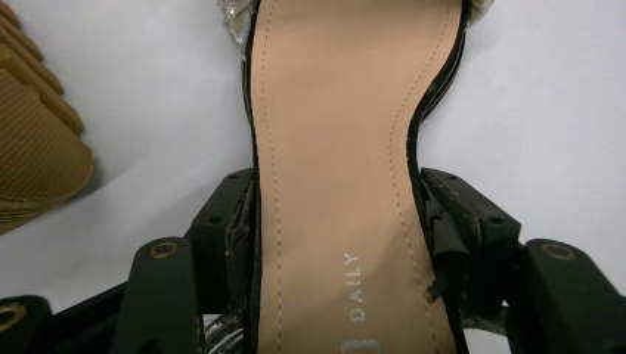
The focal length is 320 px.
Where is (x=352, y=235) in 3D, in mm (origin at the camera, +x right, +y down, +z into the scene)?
(10, 15, 81)

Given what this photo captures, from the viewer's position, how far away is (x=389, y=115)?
0.307 ft

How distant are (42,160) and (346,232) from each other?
0.289ft

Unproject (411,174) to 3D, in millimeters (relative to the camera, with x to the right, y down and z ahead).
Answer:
(27, -1, 88)

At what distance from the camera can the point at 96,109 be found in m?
0.128

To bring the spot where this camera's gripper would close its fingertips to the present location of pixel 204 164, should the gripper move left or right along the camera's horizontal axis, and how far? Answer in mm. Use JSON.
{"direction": "left", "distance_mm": 52}

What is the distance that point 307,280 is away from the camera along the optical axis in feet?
0.249

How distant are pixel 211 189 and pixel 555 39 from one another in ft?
0.528

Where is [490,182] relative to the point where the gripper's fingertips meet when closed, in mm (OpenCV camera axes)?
(61, -5, 14)

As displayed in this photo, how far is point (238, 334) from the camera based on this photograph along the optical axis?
0.072m

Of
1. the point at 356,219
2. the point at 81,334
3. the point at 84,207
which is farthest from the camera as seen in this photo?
the point at 84,207

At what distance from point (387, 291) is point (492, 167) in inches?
3.27

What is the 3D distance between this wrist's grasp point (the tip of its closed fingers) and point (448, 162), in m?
0.049

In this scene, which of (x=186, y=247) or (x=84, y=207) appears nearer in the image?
(x=186, y=247)

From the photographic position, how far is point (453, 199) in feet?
0.258

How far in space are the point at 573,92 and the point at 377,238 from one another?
12.1cm

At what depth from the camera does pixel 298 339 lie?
6.9 centimetres

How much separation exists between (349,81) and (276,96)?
2.2 centimetres

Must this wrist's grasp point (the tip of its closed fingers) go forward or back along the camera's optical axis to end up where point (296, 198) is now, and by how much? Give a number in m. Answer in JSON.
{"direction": "back", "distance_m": 0.028}

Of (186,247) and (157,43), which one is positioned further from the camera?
(157,43)

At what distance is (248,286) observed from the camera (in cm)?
7.7

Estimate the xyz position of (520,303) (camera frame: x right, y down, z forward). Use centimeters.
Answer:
(4.3, 2.6, 6.6)

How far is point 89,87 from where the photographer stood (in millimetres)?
130

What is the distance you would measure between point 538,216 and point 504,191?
1.6 cm

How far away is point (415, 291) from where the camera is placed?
74 mm

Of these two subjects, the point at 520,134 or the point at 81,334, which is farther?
the point at 520,134

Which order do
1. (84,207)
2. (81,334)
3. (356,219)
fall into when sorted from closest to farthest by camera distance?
(81,334)
(356,219)
(84,207)
